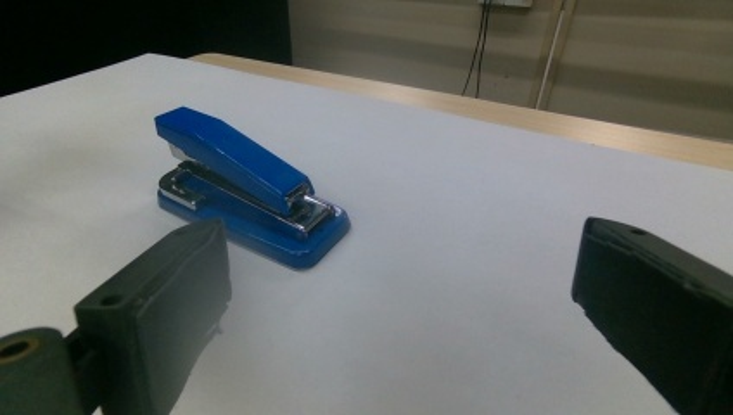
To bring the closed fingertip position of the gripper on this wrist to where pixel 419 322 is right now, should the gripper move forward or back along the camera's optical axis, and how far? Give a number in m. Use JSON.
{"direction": "forward", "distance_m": 0.065}

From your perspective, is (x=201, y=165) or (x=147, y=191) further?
(x=147, y=191)

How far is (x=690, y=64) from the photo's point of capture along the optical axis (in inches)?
43.92

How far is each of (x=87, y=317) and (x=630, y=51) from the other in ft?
4.906

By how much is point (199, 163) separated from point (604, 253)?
230mm

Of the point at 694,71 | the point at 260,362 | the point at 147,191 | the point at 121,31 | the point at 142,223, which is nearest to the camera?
the point at 260,362

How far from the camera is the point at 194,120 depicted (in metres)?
0.230

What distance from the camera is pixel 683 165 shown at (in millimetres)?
277

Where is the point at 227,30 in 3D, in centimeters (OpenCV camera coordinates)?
(-39.5, -50.4, 106.7)

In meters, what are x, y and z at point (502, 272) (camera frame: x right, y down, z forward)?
(0.073, 0.035, 0.201)

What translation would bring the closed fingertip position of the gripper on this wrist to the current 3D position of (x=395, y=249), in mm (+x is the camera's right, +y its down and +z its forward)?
(8, 18, 104)

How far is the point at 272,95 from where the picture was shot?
0.408 metres

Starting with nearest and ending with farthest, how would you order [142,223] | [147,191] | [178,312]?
[178,312]
[142,223]
[147,191]

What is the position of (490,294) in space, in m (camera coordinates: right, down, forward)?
(0.062, 0.044, 0.189)

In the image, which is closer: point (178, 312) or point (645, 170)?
point (178, 312)

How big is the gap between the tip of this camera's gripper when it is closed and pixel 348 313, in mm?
85

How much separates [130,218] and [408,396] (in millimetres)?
209

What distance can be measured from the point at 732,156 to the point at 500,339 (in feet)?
1.051

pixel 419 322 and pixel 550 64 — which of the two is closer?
pixel 419 322

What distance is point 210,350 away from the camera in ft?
0.554

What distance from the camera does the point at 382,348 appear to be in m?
0.168

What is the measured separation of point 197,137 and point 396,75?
4.632 feet

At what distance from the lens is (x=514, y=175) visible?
273mm

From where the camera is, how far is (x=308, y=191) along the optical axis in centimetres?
21.6

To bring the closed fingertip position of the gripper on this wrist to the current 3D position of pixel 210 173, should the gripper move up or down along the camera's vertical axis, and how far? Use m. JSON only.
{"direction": "up", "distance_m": 0.027}

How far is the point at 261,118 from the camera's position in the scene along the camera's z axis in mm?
364

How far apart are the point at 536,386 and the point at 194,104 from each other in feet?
1.300
